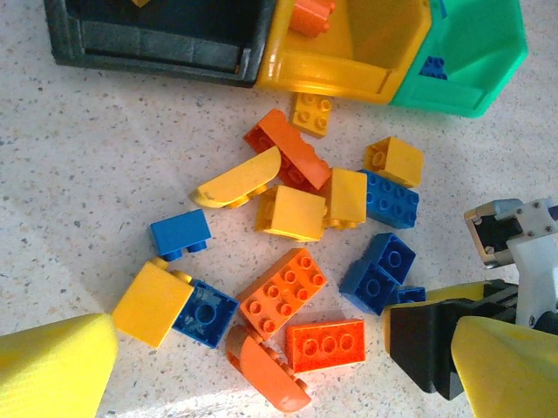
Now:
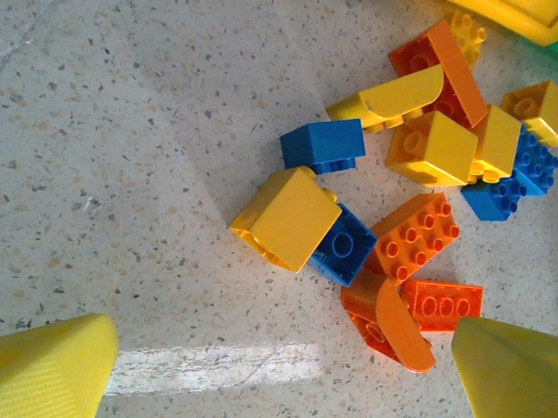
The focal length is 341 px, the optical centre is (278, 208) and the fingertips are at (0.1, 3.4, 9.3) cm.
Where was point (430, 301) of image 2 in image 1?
[311, 343]
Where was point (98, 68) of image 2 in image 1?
out of view
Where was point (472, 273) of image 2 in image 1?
[361, 306]
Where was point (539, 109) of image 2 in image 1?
[385, 162]
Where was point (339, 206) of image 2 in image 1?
[192, 285]
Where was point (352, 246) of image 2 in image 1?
[215, 313]
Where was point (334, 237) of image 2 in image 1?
[196, 309]
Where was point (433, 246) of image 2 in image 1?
[298, 296]
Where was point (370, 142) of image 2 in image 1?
[234, 214]
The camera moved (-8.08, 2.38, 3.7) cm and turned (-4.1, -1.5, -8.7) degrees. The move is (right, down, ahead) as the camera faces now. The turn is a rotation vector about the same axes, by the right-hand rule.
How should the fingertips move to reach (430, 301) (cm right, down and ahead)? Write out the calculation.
In image 1: (311, 343)
Lens distortion: small
With the camera's turn undone = (311, 343) rotated by (4.1, 1.5, 8.7) degrees = (301, 320)
Parallax in x = 301 − 430 = -129 px
Pixels from centre = 301 − 278 = 23 px
Depth = (focal length × move right − pixels from centre × move ahead) / parallax = (341 × (-8.08) − 23 × 3.7) / (-129) = (-2755.28 − 85.1) / (-129) = -2840.38 / (-129) = 22.0 cm
Right of the camera = (x − centre x) × depth / focal length = (430 − 278) × 22.0 / 341 = 9.8 cm
Down from the camera = (y − centre y) × depth / focal length = (301 − 208) × 22.0 / 341 = 6.0 cm
Offset = (right, down, depth) − fingertips = (9.8, 6.0, 22.0) − (0.1, 3.4, 9.3) = (9.7, 2.6, 12.7) cm
Between the fingers? no
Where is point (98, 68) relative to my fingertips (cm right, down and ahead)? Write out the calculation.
In image 1: out of view, so can't triangulate
Depth ≈ 15.0 cm
Right of the camera ≈ -8.0 cm
Down from the camera ≈ -6.3 cm
Offset = (right, down, depth) − fingertips = (-8.0, -6.3, 15.0) − (0.1, 3.4, 9.3) = (-8.1, -9.7, 5.7) cm
Between the fingers? no
